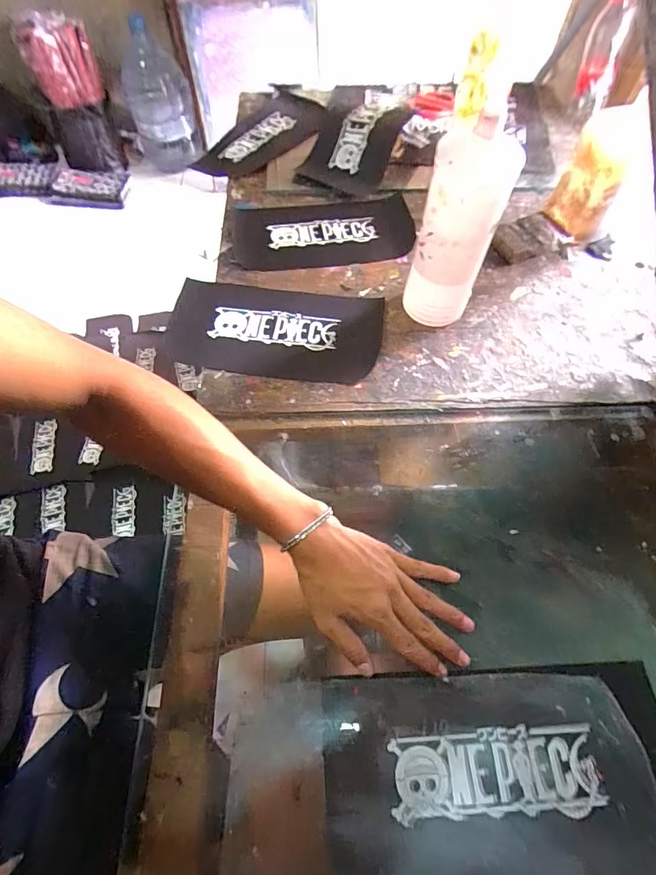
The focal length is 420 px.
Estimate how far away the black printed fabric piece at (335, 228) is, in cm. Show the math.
Opposite edges: (232, 242), (415, 225)
Actual size ≈ 28.6 cm
Size in the image = √((415 - 232)² + (242 - 225)²) = 184 px
Distance from the camera = focal length × actual size / size in the image = 420 × 28.6 / 184 = 65.3 cm
